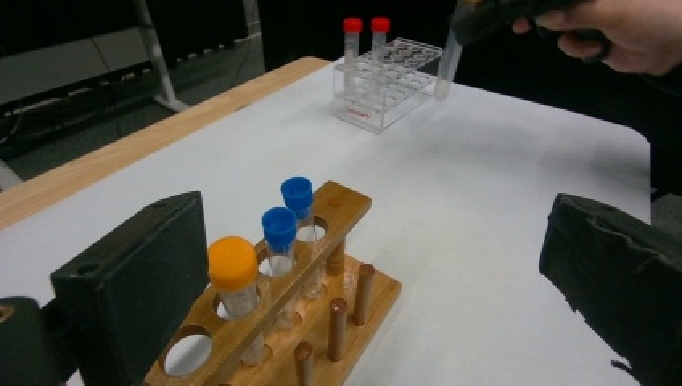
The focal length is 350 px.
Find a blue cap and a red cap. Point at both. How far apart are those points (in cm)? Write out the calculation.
Blue cap: pixel (277, 221), depth ≈ 16.6 cm
Red cap: pixel (380, 21), depth ≈ 41.5 cm
Difference in the image plane ≈ 23.2 cm
Depth difference = 41.5 - 16.6 = 24.9 cm
Distance = sqrt(difference in the image plane^2 + depth difference^2) = sqrt(23.2^2 + 24.9^2) = 34.0 cm
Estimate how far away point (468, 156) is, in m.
0.423
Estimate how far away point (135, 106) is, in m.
1.791
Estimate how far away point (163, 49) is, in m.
2.109
